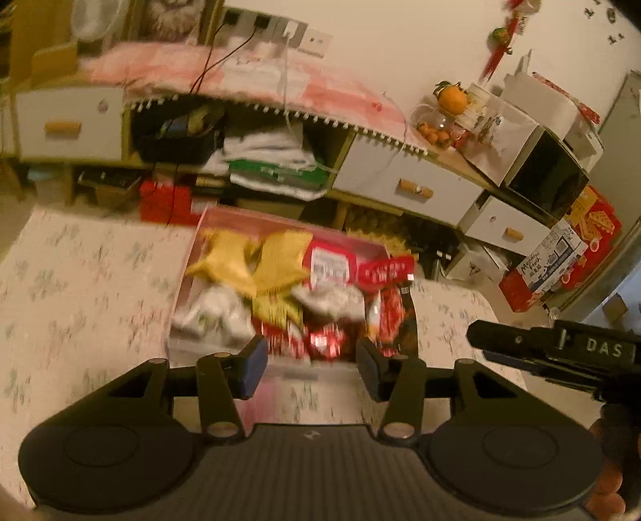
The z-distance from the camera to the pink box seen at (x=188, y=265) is 28.6 cm.
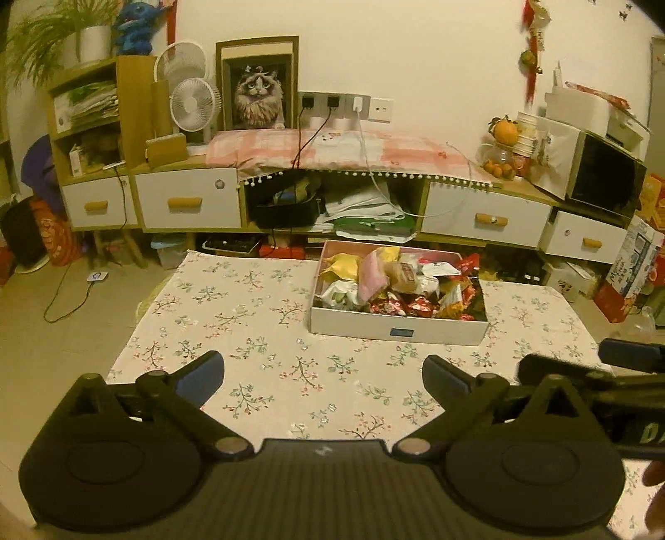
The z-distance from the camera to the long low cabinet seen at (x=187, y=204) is 88.5 cm.
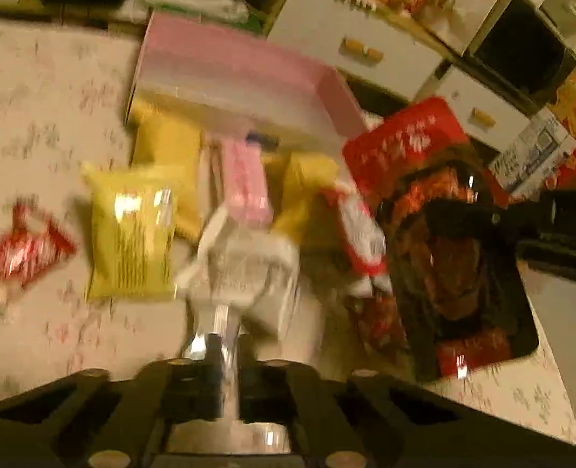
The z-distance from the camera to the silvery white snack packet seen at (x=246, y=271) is 25.2 cm.
